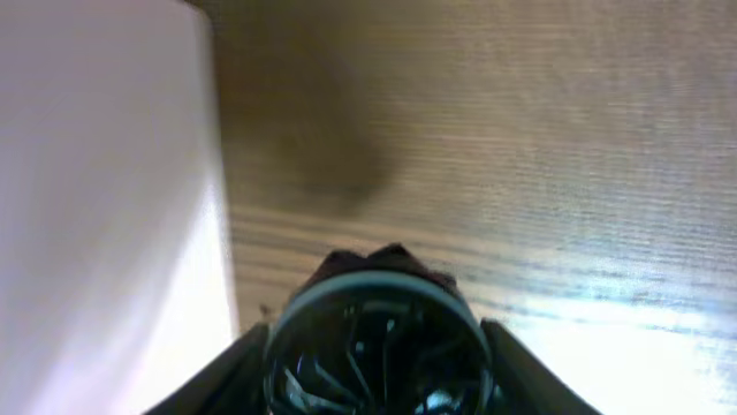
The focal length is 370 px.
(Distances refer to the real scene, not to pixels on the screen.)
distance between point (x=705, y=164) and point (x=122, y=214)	0.245 meters
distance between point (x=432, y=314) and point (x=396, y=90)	0.094 meters
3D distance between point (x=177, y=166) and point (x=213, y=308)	0.070 meters
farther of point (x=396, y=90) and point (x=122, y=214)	Point (x=122, y=214)
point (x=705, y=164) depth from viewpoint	0.126 meters
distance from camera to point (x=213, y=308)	0.183 meters
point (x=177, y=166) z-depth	0.173 meters
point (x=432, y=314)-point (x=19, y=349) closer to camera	Point (x=432, y=314)
